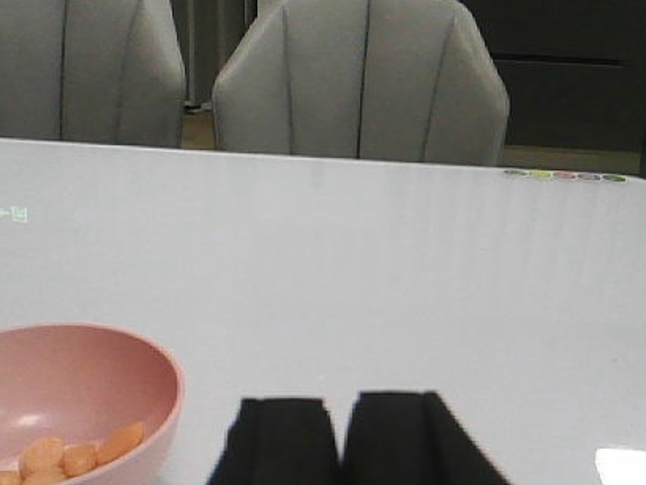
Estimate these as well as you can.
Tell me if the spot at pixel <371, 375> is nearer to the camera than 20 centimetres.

No.

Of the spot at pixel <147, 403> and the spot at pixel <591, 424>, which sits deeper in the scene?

spot at pixel <591, 424>

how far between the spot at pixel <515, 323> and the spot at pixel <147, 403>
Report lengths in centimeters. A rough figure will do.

29

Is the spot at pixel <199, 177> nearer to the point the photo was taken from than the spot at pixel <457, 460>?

No.

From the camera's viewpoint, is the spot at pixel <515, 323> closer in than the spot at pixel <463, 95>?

Yes.

